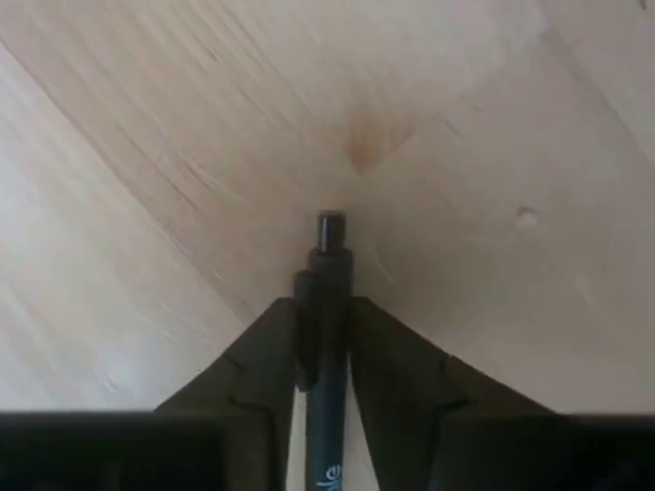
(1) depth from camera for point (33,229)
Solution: 104 millimetres
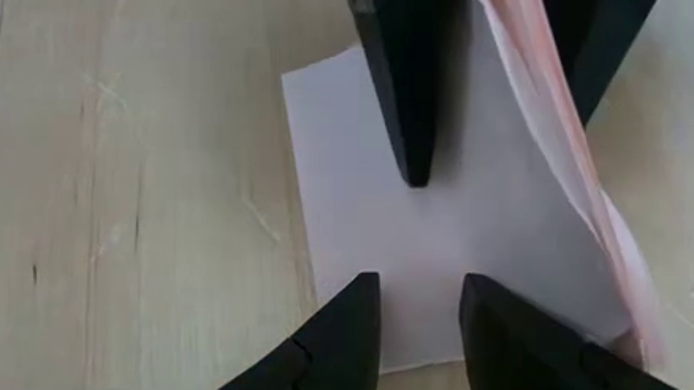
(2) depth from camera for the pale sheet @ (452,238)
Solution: 103 millimetres
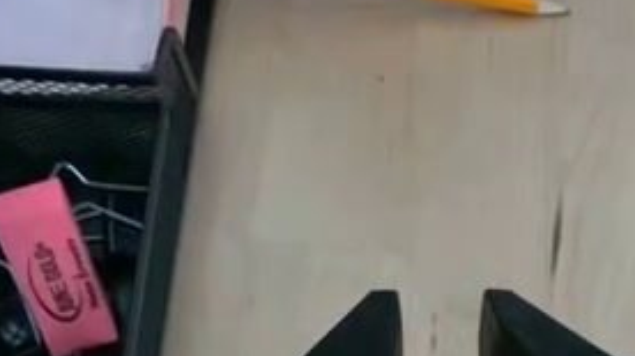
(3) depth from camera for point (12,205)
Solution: 194 millimetres
